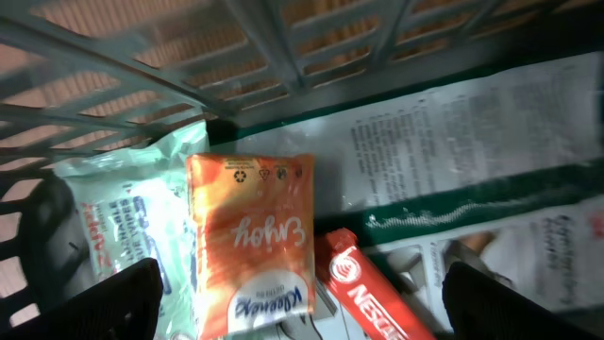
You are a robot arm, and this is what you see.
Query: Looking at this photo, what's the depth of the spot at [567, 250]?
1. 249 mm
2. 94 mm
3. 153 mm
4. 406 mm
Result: 3
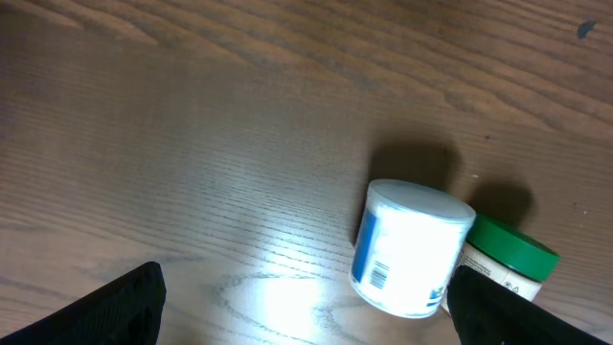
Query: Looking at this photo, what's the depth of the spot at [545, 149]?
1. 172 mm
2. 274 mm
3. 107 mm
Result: 2
